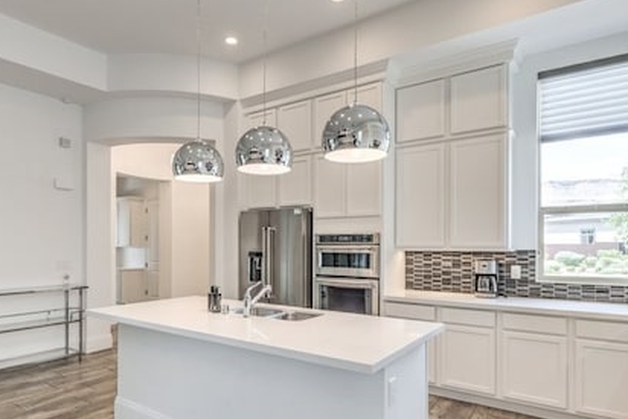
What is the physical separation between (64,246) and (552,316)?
17.2 ft

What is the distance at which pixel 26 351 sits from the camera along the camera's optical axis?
4573 millimetres

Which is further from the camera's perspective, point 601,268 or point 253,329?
point 601,268

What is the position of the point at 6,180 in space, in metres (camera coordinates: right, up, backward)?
(-3.43, 0.31, -4.54)

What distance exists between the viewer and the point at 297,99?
15.4 feet

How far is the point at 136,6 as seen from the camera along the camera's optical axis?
3.91 m

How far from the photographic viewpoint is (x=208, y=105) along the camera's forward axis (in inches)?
204

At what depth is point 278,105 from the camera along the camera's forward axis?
4.85m

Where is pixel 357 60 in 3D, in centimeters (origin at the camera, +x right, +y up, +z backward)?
(40, 141, -418)

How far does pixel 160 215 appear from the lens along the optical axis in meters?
8.13

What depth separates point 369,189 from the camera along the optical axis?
164 inches

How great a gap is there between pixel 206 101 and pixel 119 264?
16.4ft

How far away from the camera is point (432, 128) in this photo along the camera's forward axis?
4.10 meters

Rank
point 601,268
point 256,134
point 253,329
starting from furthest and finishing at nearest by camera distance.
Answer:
1. point 601,268
2. point 256,134
3. point 253,329

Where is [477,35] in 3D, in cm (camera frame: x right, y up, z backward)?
(133, 141, -364)

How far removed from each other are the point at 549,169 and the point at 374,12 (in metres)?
2.16

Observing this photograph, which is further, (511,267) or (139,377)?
(511,267)

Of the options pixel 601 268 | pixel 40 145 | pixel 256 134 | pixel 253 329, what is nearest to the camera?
pixel 253 329

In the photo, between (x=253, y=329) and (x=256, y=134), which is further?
(x=256, y=134)

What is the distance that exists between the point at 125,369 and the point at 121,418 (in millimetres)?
378

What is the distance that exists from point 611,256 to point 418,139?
1.92 m

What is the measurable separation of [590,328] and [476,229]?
1.16m

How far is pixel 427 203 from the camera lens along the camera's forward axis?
409 cm
